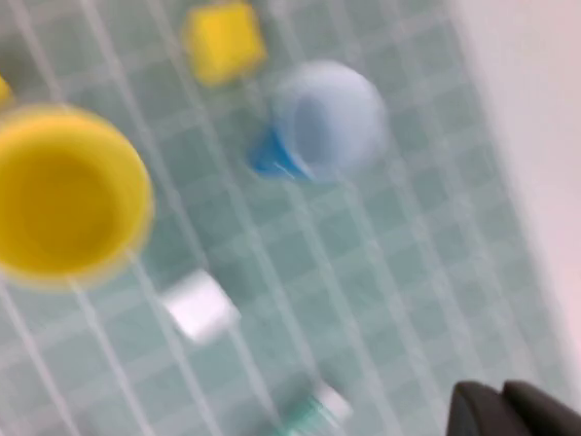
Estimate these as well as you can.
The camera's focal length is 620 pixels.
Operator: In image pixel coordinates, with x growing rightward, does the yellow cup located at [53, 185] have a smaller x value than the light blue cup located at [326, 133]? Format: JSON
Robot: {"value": "yes"}
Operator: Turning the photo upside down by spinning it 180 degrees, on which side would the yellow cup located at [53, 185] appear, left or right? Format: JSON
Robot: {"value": "right"}
